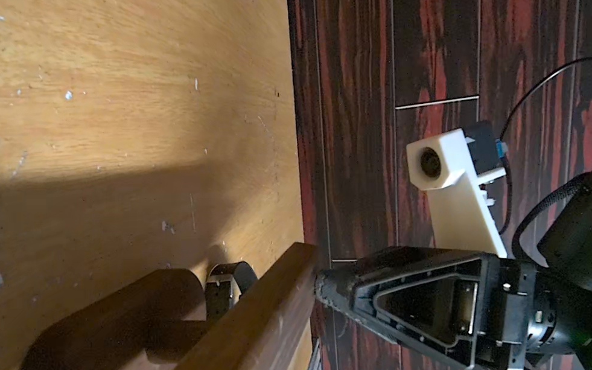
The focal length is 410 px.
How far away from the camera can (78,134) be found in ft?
0.58

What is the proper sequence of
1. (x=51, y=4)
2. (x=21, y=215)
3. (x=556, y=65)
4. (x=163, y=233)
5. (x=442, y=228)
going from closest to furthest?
(x=21, y=215) < (x=51, y=4) < (x=163, y=233) < (x=442, y=228) < (x=556, y=65)

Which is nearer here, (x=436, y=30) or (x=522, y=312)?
(x=522, y=312)

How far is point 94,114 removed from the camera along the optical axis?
189 millimetres

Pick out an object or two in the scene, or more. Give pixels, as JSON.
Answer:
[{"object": "stand", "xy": [225, 348]}]

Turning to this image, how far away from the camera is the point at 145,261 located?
0.715ft

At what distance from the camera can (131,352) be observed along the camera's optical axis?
0.578ft

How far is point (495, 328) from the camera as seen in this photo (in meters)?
0.24

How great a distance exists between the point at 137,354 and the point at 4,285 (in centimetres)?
7.3

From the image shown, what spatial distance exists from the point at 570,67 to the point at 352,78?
0.28m

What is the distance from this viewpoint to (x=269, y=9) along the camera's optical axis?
0.53 metres

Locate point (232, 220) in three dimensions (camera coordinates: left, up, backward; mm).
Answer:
(58, -31, -363)

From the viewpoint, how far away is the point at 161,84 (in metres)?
0.26

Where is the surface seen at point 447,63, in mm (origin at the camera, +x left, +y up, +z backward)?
(-210, 156, -657)

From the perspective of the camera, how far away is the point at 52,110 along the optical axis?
16.3 cm

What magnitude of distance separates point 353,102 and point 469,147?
0.42m

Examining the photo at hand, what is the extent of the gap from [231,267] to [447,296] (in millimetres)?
150

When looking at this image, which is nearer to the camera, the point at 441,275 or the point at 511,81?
the point at 441,275
